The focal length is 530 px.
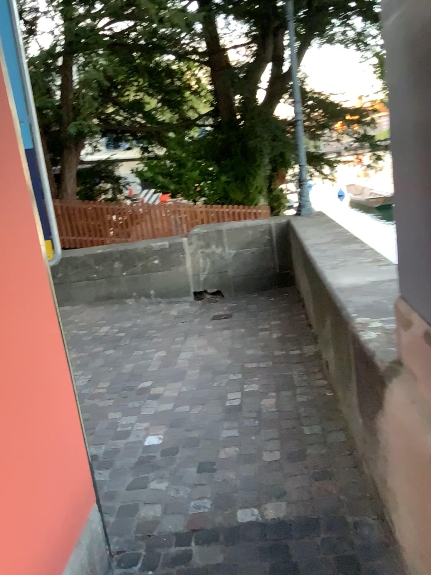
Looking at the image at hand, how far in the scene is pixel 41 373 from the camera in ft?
4.89

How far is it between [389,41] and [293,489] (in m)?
1.73

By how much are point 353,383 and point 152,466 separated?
1.03 metres

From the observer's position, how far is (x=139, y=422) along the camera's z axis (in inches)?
119

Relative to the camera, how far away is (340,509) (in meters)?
2.05

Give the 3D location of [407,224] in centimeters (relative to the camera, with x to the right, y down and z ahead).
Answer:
(51, -17, 138)

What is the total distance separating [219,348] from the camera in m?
4.20

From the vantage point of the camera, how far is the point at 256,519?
2076 millimetres

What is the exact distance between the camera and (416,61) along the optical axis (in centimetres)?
122

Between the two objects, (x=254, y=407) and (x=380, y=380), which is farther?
(x=254, y=407)

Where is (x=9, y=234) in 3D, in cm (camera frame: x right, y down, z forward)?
(-55, -14, 140)

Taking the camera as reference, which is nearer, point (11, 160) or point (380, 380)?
point (11, 160)

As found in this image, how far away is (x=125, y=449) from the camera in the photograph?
8.97 feet

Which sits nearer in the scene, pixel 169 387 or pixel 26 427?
pixel 26 427

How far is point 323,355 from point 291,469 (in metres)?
1.29

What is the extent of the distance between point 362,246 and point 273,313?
1516 millimetres

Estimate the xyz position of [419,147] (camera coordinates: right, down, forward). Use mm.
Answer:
(485, -331, 1237)

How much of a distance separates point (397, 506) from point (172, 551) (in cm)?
83

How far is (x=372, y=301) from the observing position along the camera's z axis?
235 cm

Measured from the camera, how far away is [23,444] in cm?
135

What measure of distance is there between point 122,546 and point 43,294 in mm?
1047

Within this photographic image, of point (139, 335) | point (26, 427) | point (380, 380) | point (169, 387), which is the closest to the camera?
point (26, 427)

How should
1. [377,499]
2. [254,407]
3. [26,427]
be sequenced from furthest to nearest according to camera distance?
[254,407] > [377,499] > [26,427]
